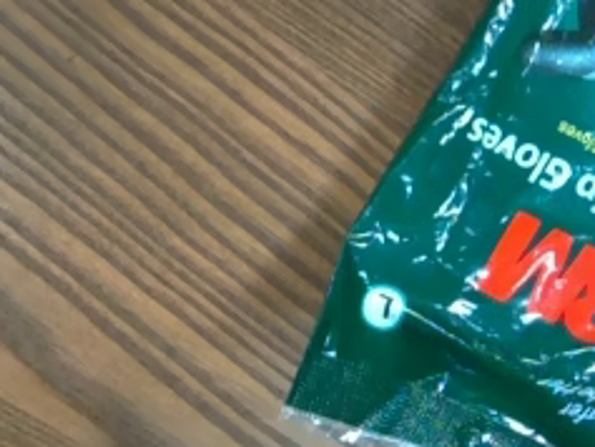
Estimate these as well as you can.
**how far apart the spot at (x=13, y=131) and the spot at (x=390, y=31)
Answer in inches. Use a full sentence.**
The vector from the spot at (x=13, y=131) to the spot at (x=390, y=31) has a length of 4.8 inches.

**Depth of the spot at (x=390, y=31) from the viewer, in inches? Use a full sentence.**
The z-distance from the camera to the spot at (x=390, y=31) is 10.3 inches.

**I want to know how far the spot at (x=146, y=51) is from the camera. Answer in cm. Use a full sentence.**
The camera sees the spot at (x=146, y=51) at a depth of 24.9 centimeters.

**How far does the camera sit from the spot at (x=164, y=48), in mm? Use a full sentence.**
Measured from the camera, the spot at (x=164, y=48) is 250 millimeters away.

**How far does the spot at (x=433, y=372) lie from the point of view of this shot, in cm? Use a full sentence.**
The depth of the spot at (x=433, y=372) is 27.9 centimeters.

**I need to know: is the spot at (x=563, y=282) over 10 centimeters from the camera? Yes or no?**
yes

